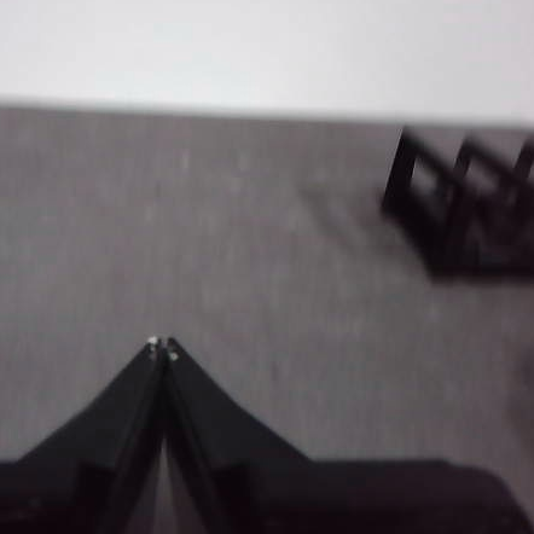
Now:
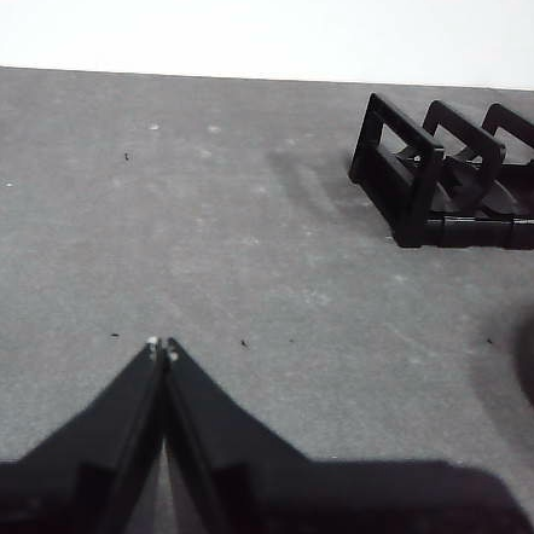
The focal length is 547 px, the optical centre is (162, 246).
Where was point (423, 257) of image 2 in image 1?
[457, 293]
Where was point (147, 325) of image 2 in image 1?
hidden
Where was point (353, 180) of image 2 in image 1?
[385, 215]
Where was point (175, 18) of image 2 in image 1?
[207, 60]
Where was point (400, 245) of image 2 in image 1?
[433, 280]
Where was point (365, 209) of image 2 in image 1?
[397, 243]
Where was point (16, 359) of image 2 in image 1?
[47, 378]
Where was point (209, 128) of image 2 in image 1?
[239, 163]
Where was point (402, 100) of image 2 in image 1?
[433, 139]
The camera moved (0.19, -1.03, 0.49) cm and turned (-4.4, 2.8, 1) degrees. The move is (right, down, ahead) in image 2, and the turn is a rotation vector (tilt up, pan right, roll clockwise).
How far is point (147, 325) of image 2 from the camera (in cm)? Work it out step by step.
Same point in image 1: hidden, so can't triangulate
Depth by eye ≈ 31.7 cm
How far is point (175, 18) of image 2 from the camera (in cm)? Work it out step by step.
Same point in image 1: (207, 60)
Lens distortion: small
With the camera's turn undone = (207, 60) rotated by (4.4, -2.8, -1) degrees = (177, 12)
Disparity in y = 12 - 18 = -6 px, too small to triangulate
Depth by eye ≈ 70.4 cm
